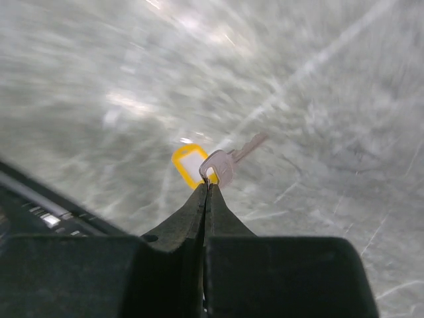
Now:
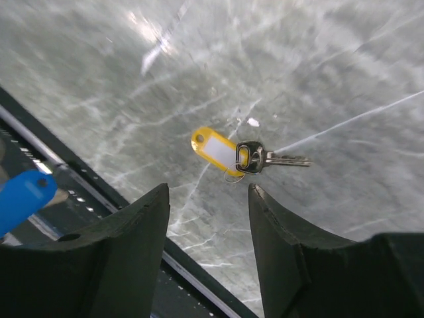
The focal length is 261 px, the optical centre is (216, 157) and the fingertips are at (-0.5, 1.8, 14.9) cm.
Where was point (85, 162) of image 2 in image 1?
[82, 205]
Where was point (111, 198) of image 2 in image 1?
[107, 231]
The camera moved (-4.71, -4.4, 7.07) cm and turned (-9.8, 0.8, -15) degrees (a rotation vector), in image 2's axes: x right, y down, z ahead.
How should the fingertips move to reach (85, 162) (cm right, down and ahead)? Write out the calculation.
Match in image 1: (82, 205)
Lens distortion: small
Without the rotation = (82, 205) rotated by (9.8, -0.8, 15) degrees = (76, 124)
Shift in y = 124 - 162 = -38 px
Pixels from centre = 124 - 157 = -33 px
Depth = (focal length * move down - pixels from centre * move ahead) / shift = (261 * (-4.4) - (-33) * 7.07) / (-38) = (-1148.4 - (-233.31)) / (-38) = -915.09 / (-38) = 24.1 cm
Right of the camera = (x - centre x) * depth / focal length = (85 - 216) * 24.1 / 261 = -12.1 cm
Down from the camera = (y - centre y) * depth / focal length = (162 - 157) * 24.1 / 261 = 0.5 cm
From the fingertips = (right, down, depth) - fingertips = (-12.1, 0.5, 24.1) - (-0.5, 1.8, 14.9) = (-11.6, -1.3, 9.2) cm
Would the fingertips close on that exact spot? no
